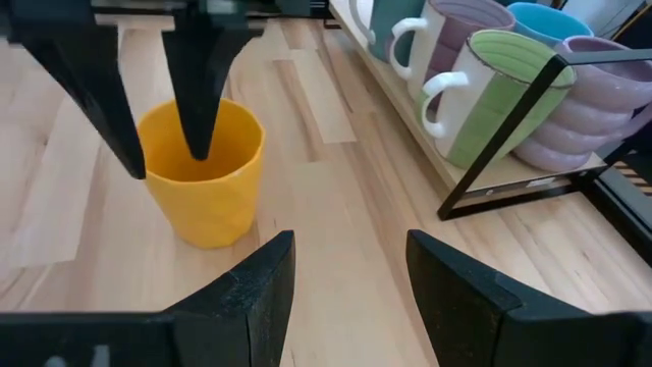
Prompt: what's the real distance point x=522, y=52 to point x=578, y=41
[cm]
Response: 5.7 cm

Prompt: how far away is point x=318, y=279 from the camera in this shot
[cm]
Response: 27.7 cm

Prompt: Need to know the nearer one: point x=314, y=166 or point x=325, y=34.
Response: Point x=314, y=166

